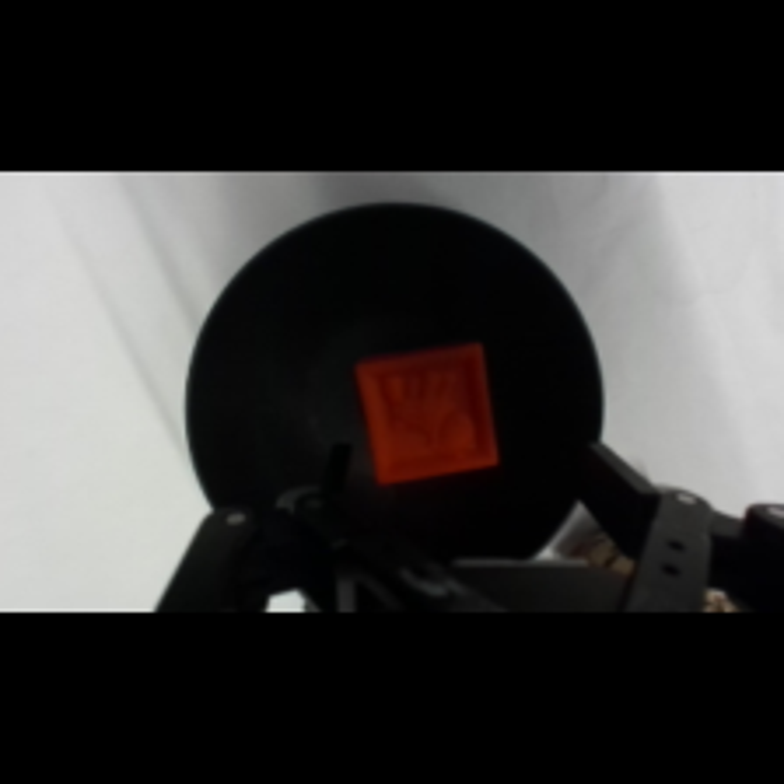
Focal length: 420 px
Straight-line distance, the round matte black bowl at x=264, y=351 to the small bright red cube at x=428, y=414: 88 millimeters.
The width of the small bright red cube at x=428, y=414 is 57 millimeters.
